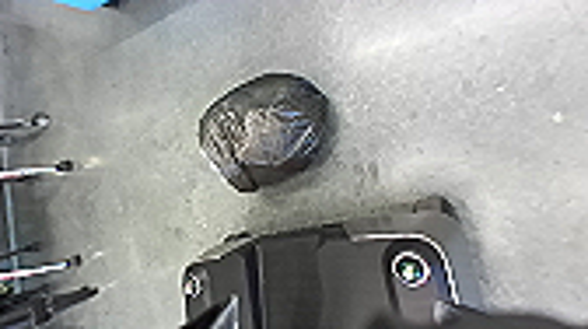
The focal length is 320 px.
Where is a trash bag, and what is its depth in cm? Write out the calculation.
Location: (264, 124)
Edges: (214, 162), (322, 97)
Size in the image = sqrt((322 - 214)^2 + (162 - 97)^2) = 126 px
Real size ≈ 31.4 cm
Depth = focal length * real size / size in the image = 320 * 31.4 / 126 = 79.7 cm
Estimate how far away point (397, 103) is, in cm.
78.5
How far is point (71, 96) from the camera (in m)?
1.630
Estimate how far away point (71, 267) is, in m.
1.732
